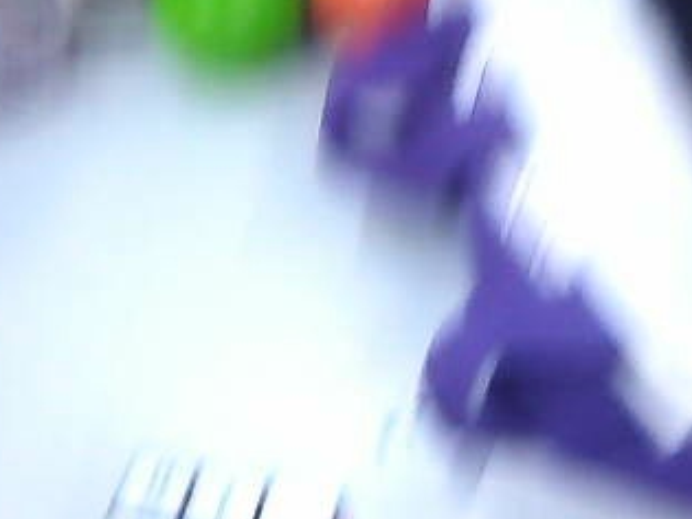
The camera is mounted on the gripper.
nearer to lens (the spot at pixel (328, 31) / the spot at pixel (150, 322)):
The spot at pixel (150, 322).
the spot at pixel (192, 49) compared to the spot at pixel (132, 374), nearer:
The spot at pixel (132, 374).
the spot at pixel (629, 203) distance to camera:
32.8 centimeters.
